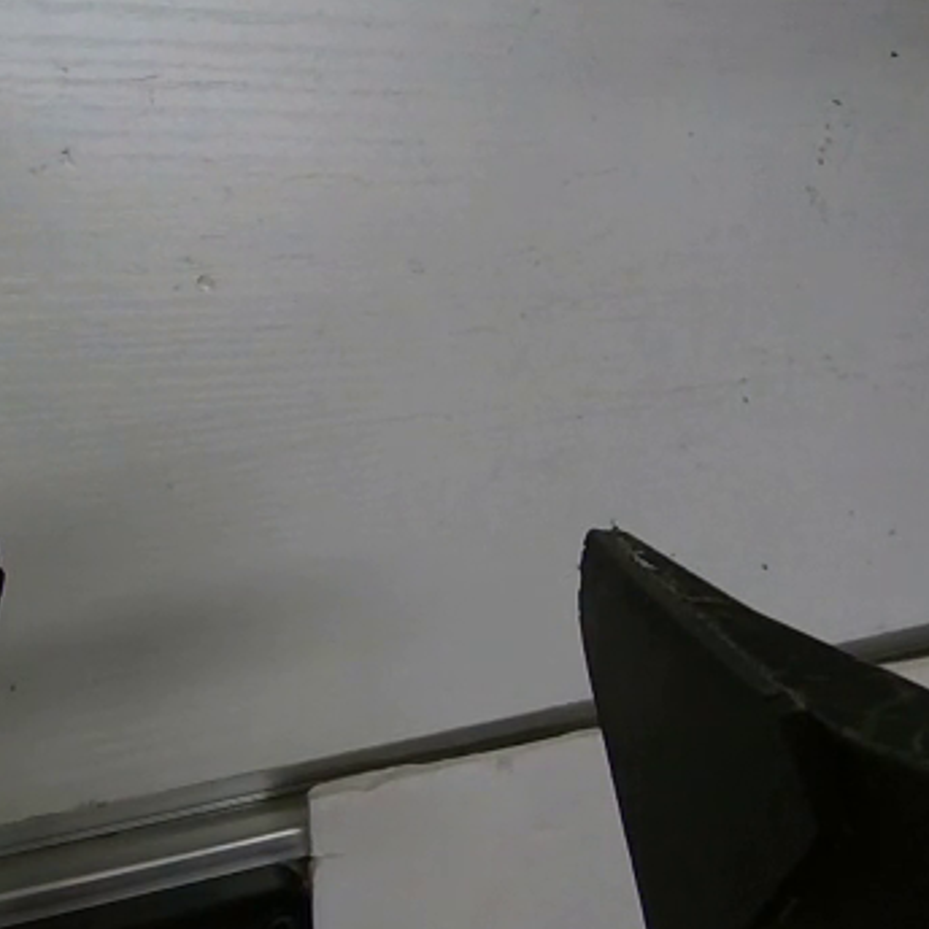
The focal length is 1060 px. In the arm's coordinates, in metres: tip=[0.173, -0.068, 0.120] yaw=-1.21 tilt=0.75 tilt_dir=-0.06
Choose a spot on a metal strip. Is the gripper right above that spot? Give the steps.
Metal strip: pixel (155, 814)
Where the gripper would land: (133, 408)
Error right in the picture ≈ 0.002 m
Error up in the picture ≈ -0.111 m
Picture right, in the arm's axes = (cos(yaw), sin(yaw)) = (cos(-1.21), sin(-1.21)) = (0.353, -0.936)
Picture up, in the arm's axes = (-sin(yaw), cos(yaw)) = (0.936, 0.353)
Move = error right · picture right + error up · picture up = 0.002 · (0.353, -0.936) + (-0.111) · (0.936, 0.353) = (-0.103, -0.041) m
Target = tip + move = (0.173, -0.068) + (-0.103, -0.041) = (0.070, -0.109) m
Distance to move = √((-0.103)² + (-0.041)²) = 0.111 m
Lined up (within 0.02 m)? 0.111 ≥ 0.02, so no
